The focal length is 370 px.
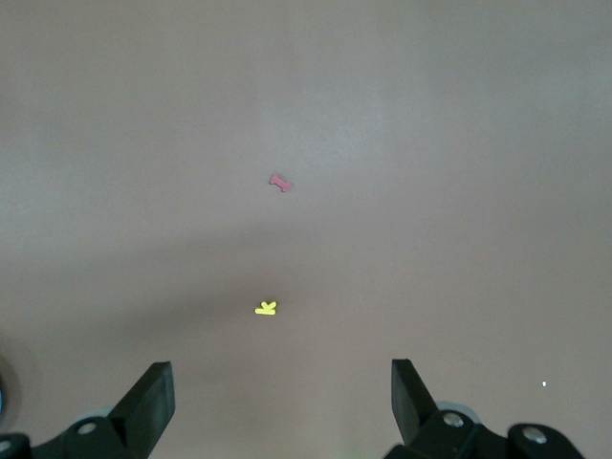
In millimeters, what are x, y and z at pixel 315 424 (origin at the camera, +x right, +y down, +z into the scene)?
(12, 346, 660)

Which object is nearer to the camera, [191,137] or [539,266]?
[191,137]

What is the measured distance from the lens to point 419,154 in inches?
24.04

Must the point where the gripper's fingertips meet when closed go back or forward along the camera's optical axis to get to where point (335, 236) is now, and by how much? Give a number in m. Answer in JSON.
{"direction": "forward", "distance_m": 0.456}

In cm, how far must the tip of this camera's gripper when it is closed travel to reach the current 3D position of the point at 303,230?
45.5

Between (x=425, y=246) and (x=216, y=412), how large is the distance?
46.4 centimetres

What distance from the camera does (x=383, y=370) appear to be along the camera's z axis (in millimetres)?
656

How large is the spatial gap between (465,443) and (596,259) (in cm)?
73.4

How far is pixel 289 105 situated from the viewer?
1.926 feet

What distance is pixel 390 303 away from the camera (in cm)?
64.1

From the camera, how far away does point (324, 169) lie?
60.4 cm

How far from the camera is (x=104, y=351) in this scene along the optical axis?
61.8 cm

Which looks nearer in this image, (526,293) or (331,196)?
(331,196)

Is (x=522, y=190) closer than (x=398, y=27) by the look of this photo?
No

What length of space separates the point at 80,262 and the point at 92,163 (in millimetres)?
161

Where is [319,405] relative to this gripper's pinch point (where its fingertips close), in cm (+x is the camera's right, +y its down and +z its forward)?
(3.2, 25.2, 49.3)

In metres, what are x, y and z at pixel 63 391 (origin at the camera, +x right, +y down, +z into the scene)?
(-0.415, 0.273, 0.622)

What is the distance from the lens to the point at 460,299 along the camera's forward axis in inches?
25.51

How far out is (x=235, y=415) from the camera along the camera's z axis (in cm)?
64.8

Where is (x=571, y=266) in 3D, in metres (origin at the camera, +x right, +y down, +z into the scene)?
(0.470, 0.063, 0.654)

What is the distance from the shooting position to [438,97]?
0.600 metres

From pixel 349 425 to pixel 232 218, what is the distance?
1.393ft

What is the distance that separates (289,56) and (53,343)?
60.8cm

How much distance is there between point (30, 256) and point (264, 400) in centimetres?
45.4

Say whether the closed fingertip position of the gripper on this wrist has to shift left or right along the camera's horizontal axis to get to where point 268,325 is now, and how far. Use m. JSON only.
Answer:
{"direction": "left", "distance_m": 0.057}
